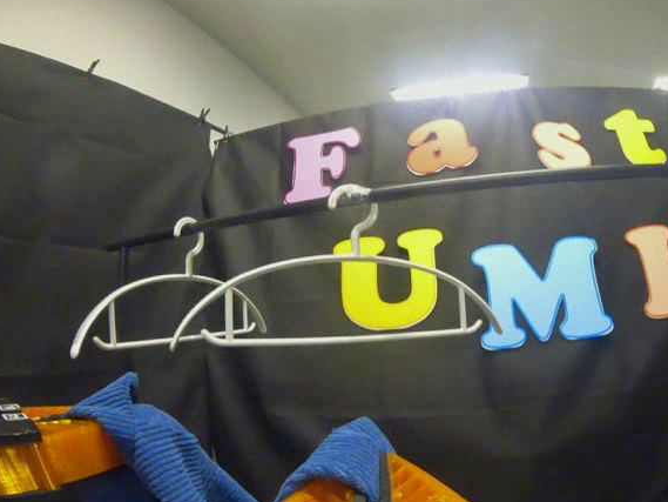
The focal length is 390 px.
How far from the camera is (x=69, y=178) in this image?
849 millimetres

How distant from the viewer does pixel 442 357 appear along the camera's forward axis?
0.875 meters

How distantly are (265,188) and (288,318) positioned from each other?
53.4cm

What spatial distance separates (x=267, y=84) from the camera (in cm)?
285.9

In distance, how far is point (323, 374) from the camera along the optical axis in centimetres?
96.9

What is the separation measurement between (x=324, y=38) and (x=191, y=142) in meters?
1.551

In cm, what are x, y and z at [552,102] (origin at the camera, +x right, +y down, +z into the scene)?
(72.9, -60.3, 105.0)

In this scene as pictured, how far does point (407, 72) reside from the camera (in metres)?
2.593

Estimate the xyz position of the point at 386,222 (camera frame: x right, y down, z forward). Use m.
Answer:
(0.152, -0.094, 1.083)

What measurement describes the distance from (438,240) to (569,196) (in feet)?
1.367

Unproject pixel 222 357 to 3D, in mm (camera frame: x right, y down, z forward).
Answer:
(-355, 370, 1098)

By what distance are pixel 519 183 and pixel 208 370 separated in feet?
3.556

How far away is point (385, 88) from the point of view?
2.830 meters

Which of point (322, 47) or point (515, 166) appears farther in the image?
point (322, 47)

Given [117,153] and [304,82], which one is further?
[304,82]

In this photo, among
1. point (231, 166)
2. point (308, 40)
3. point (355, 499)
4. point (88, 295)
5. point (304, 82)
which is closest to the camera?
point (355, 499)

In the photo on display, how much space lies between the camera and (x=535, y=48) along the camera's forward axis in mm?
2050

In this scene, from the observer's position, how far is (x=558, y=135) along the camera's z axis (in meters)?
0.997

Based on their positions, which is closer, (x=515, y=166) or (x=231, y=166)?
(x=515, y=166)

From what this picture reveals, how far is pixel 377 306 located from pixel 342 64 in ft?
7.752

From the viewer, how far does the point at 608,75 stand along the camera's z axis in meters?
2.066

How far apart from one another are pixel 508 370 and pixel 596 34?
8.591 ft

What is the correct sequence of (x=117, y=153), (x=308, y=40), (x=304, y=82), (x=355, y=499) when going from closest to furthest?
(x=355, y=499)
(x=117, y=153)
(x=308, y=40)
(x=304, y=82)
